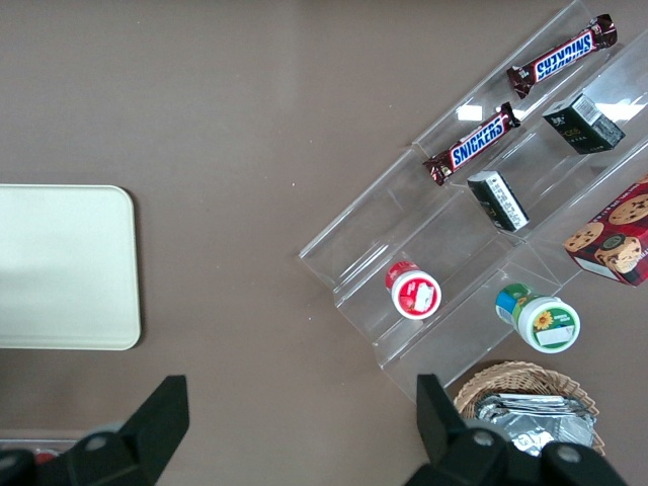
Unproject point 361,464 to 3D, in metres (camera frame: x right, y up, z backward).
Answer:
(0.051, -0.360, -0.647)

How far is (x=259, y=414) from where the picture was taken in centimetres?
63.8

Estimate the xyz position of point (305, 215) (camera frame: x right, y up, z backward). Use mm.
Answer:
(-37, 36, -590)

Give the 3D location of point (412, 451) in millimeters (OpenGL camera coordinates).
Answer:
(133, -340, -651)

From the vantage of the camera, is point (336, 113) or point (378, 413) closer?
point (336, 113)

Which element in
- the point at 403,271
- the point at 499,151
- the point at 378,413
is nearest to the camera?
the point at 403,271

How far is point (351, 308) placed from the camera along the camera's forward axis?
1.947ft

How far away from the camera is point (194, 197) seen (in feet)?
1.937

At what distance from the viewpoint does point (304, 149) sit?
1.891ft

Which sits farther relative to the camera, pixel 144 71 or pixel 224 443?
pixel 224 443

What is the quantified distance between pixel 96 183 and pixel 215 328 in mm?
275

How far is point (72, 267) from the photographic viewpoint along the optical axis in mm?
612

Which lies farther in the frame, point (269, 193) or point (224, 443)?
point (224, 443)

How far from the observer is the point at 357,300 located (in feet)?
1.930

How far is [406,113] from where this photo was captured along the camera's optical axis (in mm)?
567

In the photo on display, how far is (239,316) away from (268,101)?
32.0 cm

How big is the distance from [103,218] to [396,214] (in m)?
0.430

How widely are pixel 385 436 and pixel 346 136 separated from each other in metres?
0.468

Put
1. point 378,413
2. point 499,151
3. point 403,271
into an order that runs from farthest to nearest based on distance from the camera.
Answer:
point 378,413 > point 499,151 > point 403,271

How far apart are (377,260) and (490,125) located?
0.232 metres

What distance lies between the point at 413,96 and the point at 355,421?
0.499 m

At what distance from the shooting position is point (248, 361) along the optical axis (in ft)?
2.052

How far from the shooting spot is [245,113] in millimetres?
571
